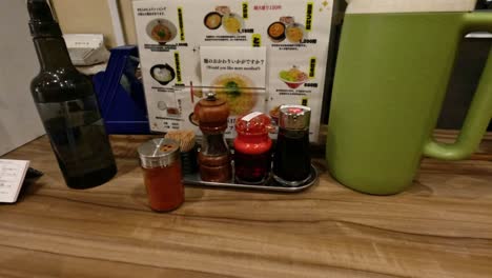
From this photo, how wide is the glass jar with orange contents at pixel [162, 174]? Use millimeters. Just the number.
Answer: 48
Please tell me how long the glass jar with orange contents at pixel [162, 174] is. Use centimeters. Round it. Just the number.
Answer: 9
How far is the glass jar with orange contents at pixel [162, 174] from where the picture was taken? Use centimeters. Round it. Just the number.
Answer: 39
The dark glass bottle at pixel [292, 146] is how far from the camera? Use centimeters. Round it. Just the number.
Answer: 44
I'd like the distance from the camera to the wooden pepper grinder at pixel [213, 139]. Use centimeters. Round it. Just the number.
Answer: 45
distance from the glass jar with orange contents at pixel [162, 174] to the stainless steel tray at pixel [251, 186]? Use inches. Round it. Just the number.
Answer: 5
